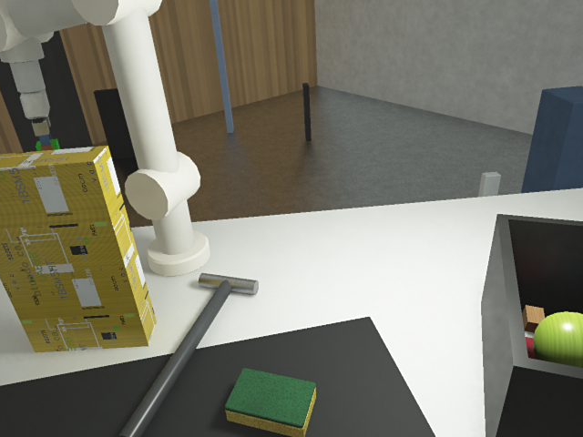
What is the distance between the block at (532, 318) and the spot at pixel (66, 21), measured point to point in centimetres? About 83.8 centimeters.
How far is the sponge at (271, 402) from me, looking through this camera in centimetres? I'd say 58.1 centimeters.
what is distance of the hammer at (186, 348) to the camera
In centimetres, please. 67.7 centimeters from the camera.
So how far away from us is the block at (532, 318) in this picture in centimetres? 62.2 centimeters from the camera.
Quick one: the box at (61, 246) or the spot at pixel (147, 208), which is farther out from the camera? The spot at pixel (147, 208), by depth.
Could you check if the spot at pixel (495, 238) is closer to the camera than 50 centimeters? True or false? false
